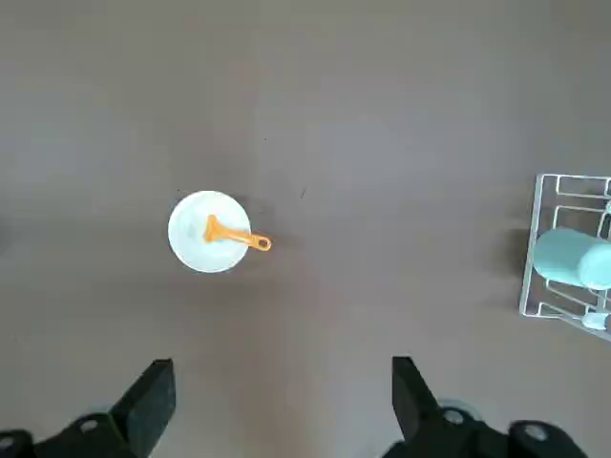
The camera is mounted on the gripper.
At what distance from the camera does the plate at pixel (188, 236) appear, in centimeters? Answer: The camera is 56.2cm from the plate at pixel (188, 236).
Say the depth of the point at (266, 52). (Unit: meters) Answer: 0.547m from the camera.
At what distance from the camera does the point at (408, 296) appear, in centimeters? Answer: 59.8cm, roughly.
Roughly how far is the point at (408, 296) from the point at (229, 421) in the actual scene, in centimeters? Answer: 36.6cm or so.
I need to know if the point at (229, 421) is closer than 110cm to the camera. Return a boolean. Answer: True
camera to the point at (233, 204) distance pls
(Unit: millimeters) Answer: Roughly 542mm.
